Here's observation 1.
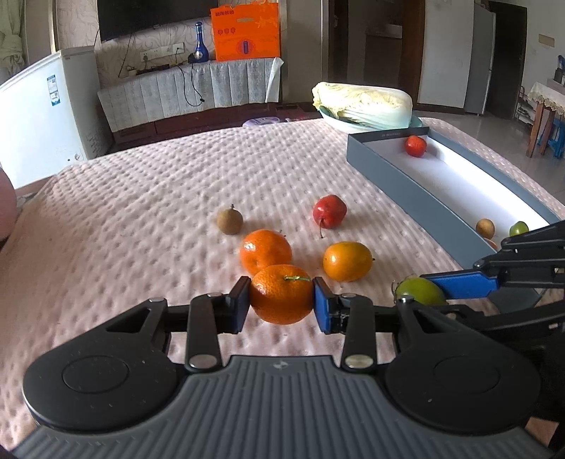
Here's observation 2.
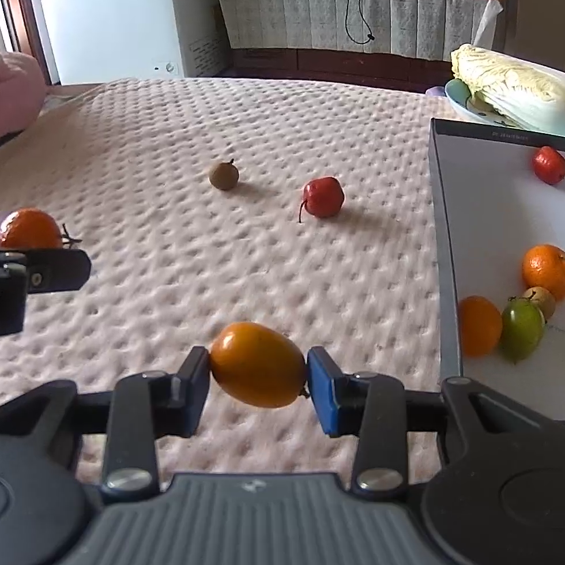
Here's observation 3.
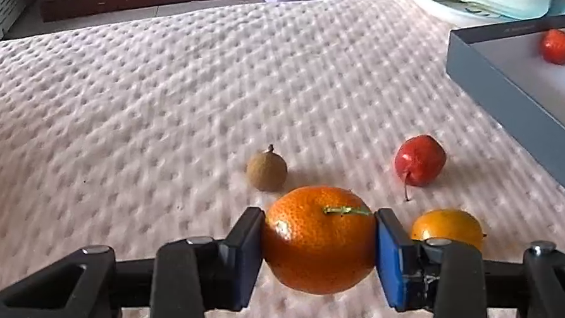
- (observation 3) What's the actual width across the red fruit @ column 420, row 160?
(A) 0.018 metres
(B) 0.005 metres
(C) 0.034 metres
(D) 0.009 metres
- (C) 0.034 metres
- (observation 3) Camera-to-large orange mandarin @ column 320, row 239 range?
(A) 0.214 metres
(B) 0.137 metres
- (B) 0.137 metres
